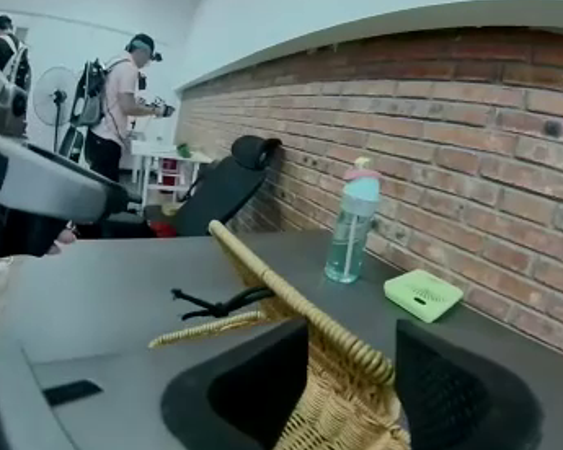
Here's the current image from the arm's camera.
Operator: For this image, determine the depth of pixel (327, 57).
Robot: roughly 85.6 centimetres
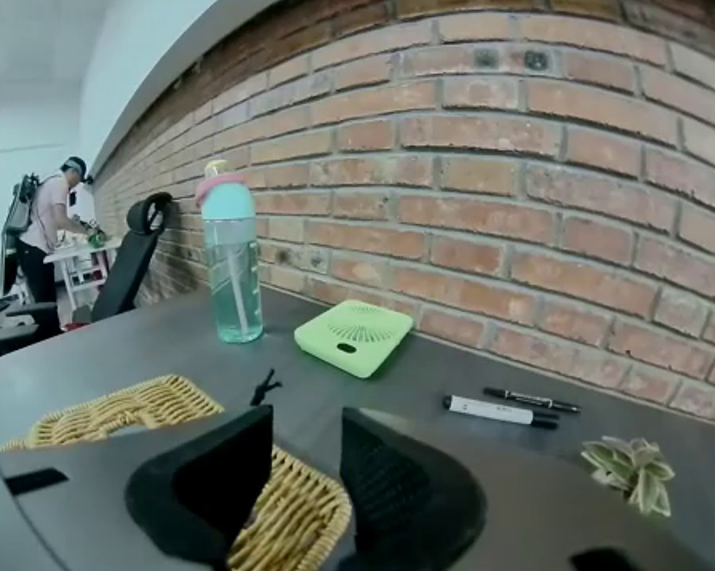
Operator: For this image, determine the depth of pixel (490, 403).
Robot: roughly 25.6 centimetres
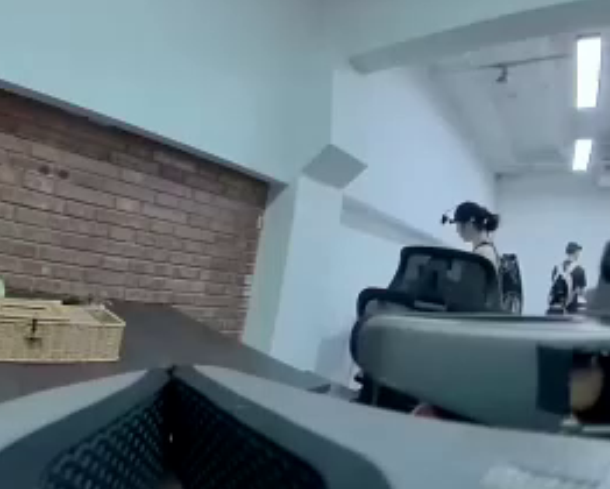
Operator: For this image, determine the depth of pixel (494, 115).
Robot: roughly 452.3 centimetres
